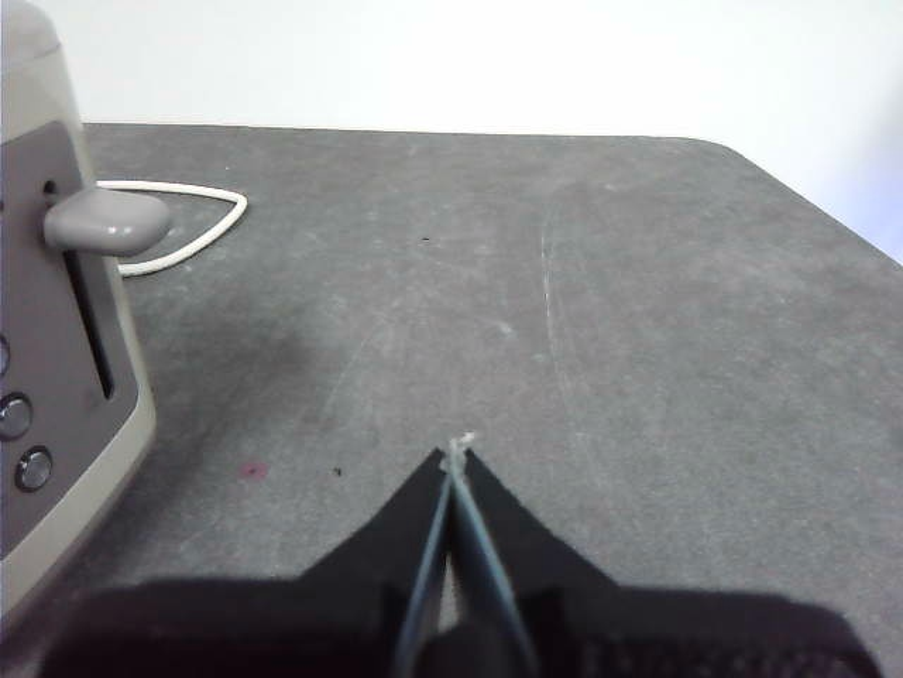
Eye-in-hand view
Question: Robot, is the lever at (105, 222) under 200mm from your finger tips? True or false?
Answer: True.

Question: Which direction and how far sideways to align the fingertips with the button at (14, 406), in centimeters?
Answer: 12.8cm to the left.

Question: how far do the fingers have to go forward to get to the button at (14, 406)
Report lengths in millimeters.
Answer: 49mm.

